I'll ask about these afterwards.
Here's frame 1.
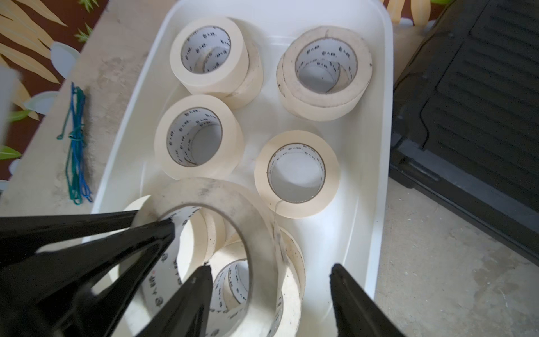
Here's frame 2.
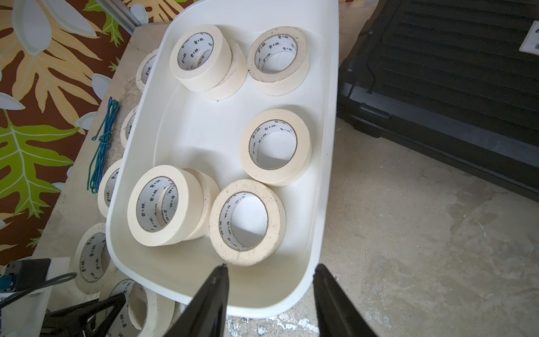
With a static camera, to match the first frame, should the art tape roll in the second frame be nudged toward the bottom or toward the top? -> toward the bottom
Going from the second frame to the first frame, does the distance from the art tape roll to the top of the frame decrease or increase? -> increase
